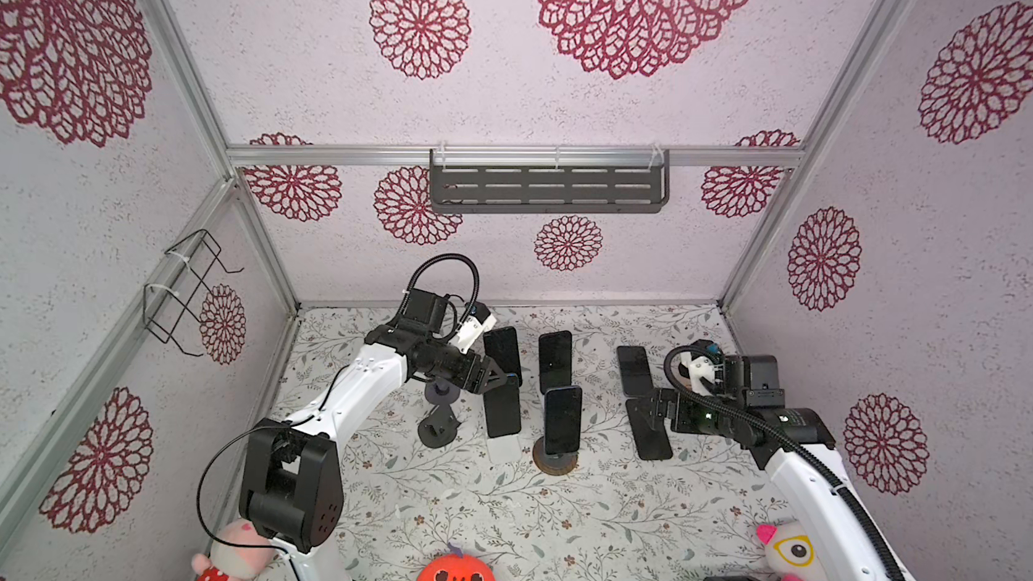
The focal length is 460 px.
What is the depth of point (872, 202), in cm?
81.1
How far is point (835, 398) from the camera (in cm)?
90.7
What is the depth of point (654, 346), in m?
1.148
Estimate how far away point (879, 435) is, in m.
0.807
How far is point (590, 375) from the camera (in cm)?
109.9
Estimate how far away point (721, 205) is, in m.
1.066
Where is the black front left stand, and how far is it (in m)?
(441, 426), 0.946 m
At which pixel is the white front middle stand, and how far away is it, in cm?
(505, 450), 95.8 cm
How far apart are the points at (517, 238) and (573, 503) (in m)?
0.631
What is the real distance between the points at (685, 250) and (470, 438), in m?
0.720
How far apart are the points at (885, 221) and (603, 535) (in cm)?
73.9
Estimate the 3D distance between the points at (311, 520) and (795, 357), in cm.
103.8
